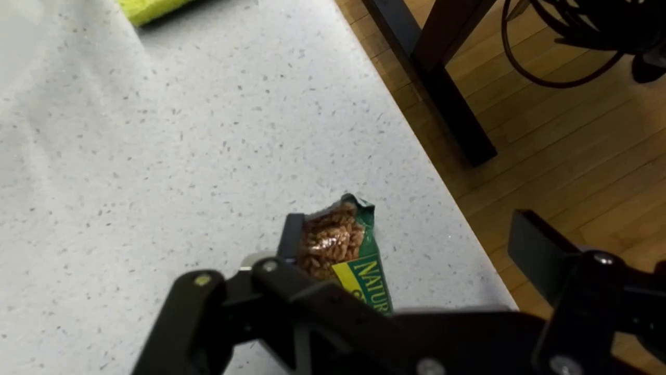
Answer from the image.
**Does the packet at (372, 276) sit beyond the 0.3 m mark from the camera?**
no

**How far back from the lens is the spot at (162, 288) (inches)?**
8.8 in.

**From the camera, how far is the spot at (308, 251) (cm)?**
20.8 cm or so.

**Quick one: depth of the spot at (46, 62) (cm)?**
22.6 cm, roughly.

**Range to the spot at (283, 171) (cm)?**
Roughly 22.4 cm from the viewpoint.

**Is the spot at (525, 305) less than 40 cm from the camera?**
no

